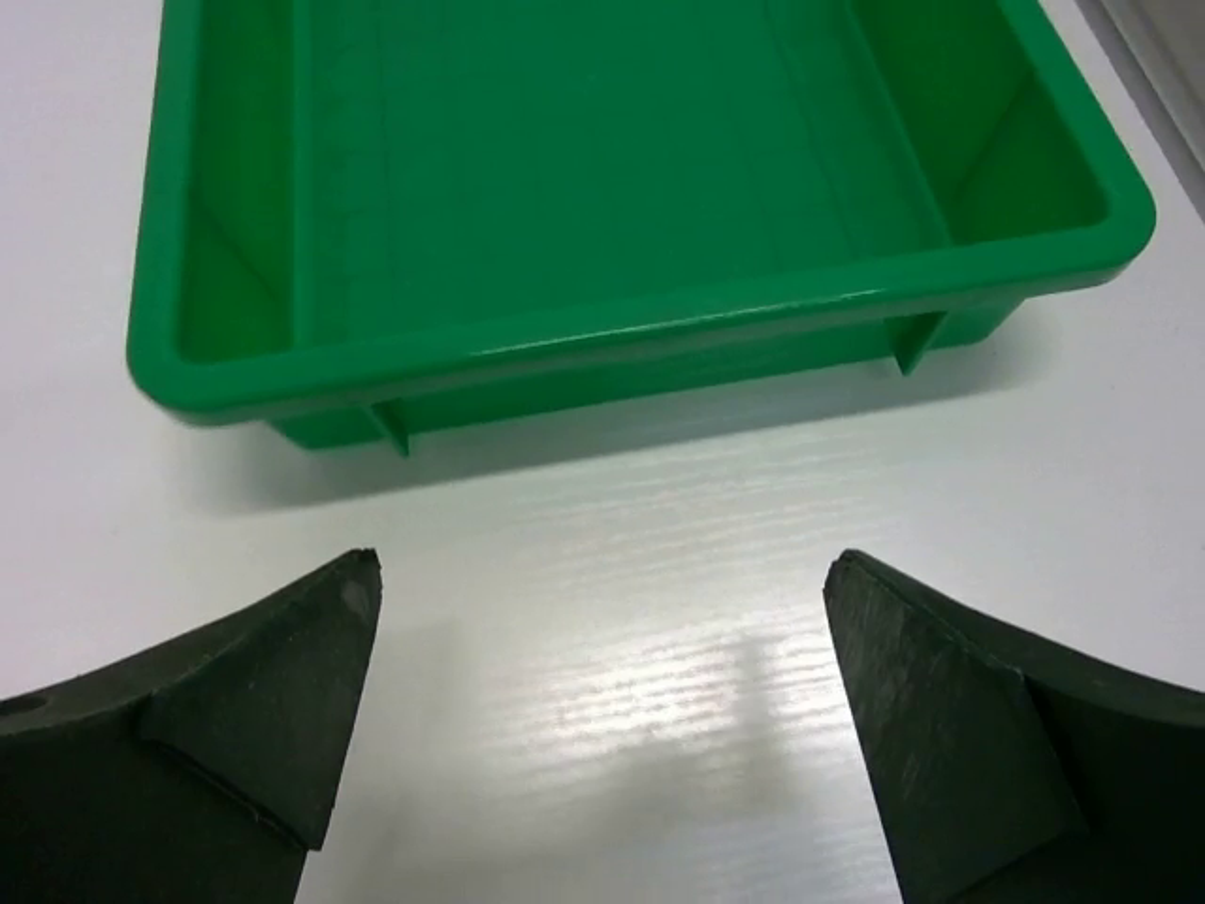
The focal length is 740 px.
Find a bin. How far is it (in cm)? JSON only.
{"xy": [622, 349], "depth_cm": 17.2}
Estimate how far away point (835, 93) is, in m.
0.266
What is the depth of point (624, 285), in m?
0.236
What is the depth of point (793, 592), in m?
0.199
